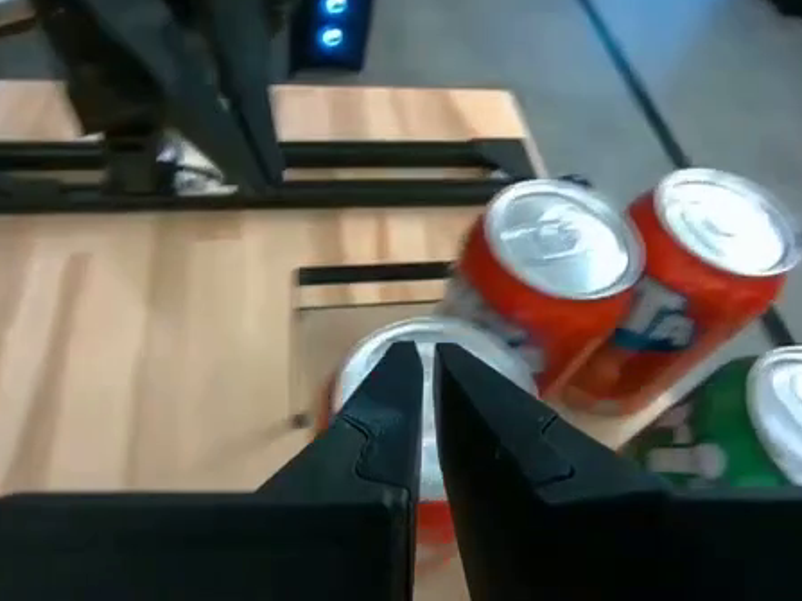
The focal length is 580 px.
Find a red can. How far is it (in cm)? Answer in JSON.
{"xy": [722, 239], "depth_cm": 21.5}
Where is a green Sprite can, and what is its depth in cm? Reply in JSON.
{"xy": [793, 420], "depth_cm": 17.0}
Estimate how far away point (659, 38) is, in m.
2.48
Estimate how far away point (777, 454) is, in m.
0.16
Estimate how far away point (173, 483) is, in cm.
39.2
